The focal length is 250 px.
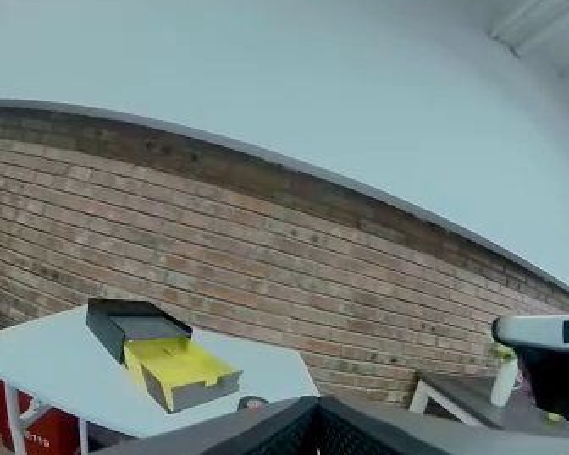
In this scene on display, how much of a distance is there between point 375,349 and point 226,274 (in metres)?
0.686

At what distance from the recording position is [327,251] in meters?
0.983

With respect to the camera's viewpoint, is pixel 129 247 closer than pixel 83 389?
No

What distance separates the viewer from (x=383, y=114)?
92.9cm

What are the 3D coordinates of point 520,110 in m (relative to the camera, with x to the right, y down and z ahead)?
(1.245, -0.706, 1.038)

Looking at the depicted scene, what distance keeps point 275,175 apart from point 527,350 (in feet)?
3.071

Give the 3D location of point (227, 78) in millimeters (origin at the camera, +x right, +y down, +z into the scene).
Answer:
(-205, -531, 873)

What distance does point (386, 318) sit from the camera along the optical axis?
0.973 m

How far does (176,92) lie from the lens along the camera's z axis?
84.7cm

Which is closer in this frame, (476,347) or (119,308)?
(119,308)

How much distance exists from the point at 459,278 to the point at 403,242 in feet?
1.205

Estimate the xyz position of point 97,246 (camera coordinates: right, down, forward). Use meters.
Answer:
(-0.720, 0.047, 0.887)

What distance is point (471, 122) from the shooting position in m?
0.985

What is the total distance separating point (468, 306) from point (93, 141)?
1.835 metres

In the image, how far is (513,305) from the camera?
3.514 feet

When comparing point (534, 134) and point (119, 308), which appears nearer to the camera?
point (119, 308)

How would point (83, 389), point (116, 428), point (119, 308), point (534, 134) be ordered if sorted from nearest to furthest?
point (116, 428) < point (83, 389) < point (119, 308) < point (534, 134)

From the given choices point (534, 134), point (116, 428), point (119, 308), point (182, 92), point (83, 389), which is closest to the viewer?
point (116, 428)

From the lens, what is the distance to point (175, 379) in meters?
0.488

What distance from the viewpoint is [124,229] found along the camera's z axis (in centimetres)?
90.8

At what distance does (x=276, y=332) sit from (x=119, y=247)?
0.681 metres

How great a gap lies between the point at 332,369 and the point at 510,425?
687 millimetres

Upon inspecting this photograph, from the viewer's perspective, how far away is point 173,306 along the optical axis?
890mm
